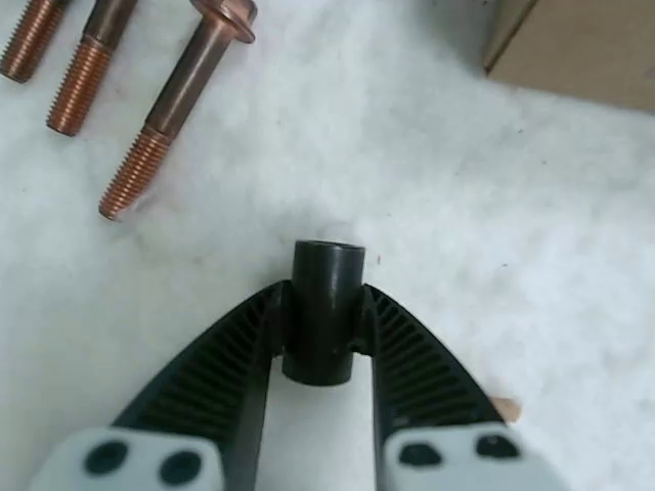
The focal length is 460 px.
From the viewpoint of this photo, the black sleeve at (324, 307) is 4.7 in away.
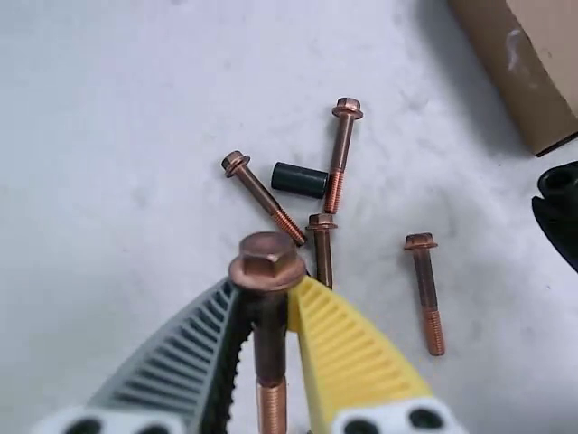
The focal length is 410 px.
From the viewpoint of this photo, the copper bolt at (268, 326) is 4.6 in away.
